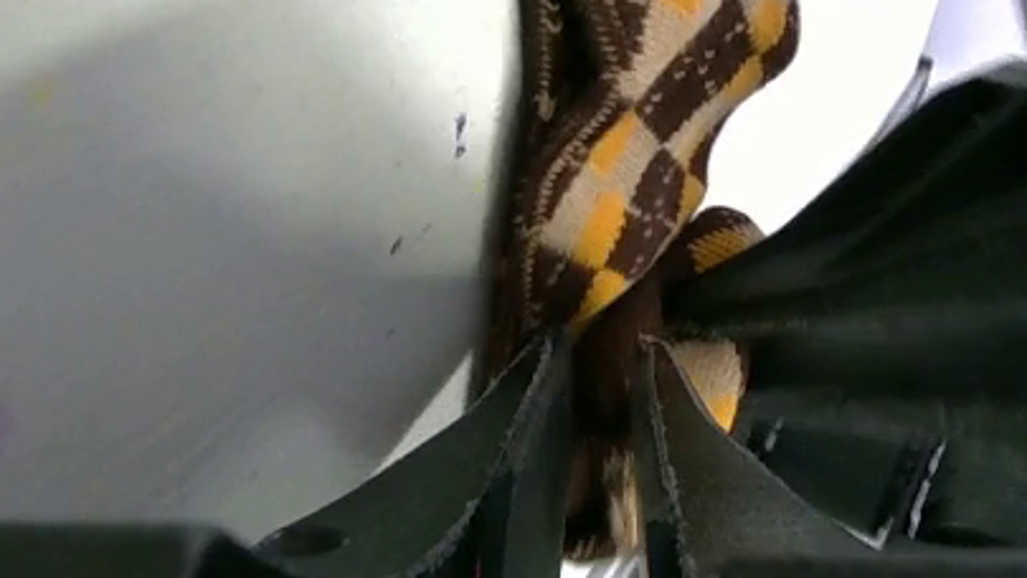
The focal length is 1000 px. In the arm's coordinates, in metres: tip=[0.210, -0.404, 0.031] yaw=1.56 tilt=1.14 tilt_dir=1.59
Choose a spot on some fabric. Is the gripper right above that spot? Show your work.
Fabric: pixel (658, 6)
Going straight down, the gripper lands at: (500, 317)
Offset right in the picture ≈ 0.029 m
Offset up in the picture ≈ 0.042 m
Picture right, in the arm's axes = (cos(yaw), sin(yaw)) = (cos(1.56), sin(1.56)) = (0.011, 1.000)
Picture up, in the arm's axes = (-sin(yaw), cos(yaw)) = (-1.000, 0.011)
Move = offset right × picture right + offset up × picture up = 0.029 × (0.011, 1.000) + 0.042 × (-1.000, 0.011) = (-0.042, 0.029) m
Goal = tip + move = (0.210, -0.404) + (-0.042, 0.029) = (0.168, -0.375) m
Length of the move = √((-0.042)² + 0.029²) = 0.051 m
Lined up (within 0.02 m)? 0.051 ≥ 0.02, so no
